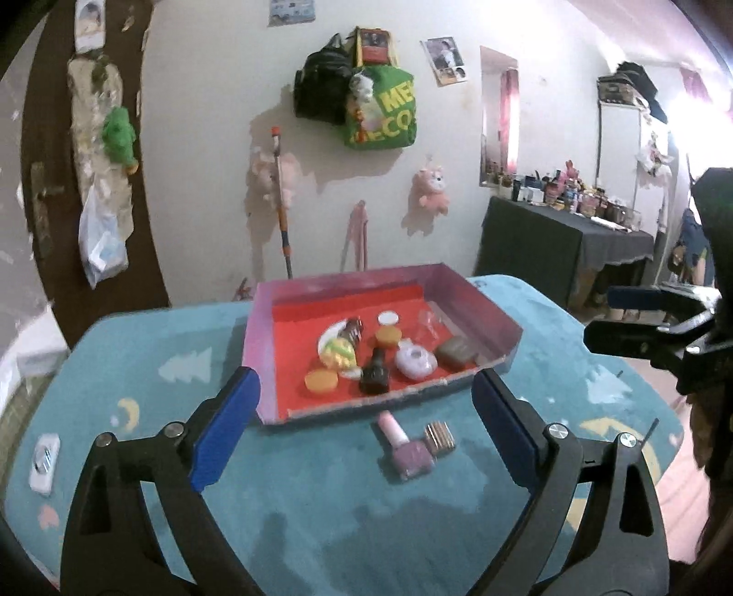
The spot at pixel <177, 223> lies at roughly 112.2 centimeters from the camera.
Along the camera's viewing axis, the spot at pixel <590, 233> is 91.4 centimeters out.
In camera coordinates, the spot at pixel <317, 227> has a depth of 132.8 centimeters.
